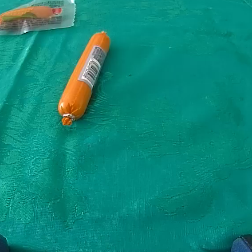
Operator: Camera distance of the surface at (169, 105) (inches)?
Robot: 6.6
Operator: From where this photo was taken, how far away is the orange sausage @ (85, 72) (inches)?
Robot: 6.6
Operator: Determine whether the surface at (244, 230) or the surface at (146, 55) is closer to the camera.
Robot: surface at (244, 230)
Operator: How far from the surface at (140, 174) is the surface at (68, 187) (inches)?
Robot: 1.4
